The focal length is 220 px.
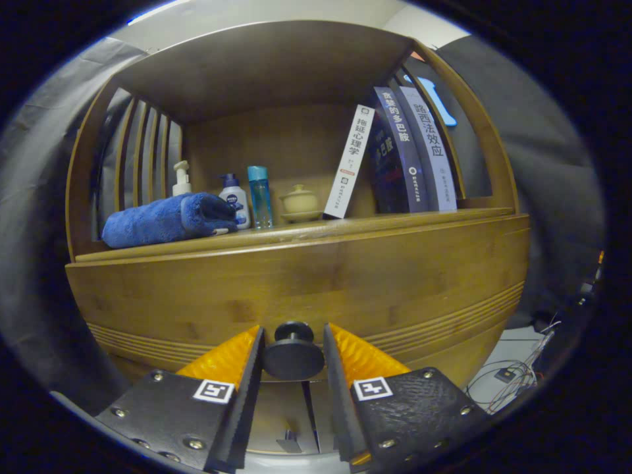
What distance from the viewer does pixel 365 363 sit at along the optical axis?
87mm

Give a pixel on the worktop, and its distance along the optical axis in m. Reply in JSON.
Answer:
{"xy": [396, 222], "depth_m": 0.160}

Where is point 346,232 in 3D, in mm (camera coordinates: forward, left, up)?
(156, -22, 4)

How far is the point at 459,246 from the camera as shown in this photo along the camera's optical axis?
157 millimetres

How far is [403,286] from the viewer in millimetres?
151

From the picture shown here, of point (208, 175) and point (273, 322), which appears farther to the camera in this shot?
point (208, 175)

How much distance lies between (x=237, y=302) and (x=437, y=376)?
0.440ft

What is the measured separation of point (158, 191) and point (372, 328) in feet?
1.502

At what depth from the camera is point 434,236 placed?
0.155m

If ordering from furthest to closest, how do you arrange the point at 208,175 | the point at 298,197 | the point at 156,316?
the point at 208,175 → the point at 298,197 → the point at 156,316

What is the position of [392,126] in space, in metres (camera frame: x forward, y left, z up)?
(0.286, -0.127, 0.203)

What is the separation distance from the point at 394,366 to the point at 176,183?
53.0 cm

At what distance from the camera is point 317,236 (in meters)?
0.155

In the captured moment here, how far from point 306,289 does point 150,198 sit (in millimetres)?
374

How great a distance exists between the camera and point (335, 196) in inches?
13.24

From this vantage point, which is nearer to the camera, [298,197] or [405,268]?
[405,268]

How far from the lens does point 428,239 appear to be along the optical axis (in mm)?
154

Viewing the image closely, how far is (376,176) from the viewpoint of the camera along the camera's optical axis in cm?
42.1
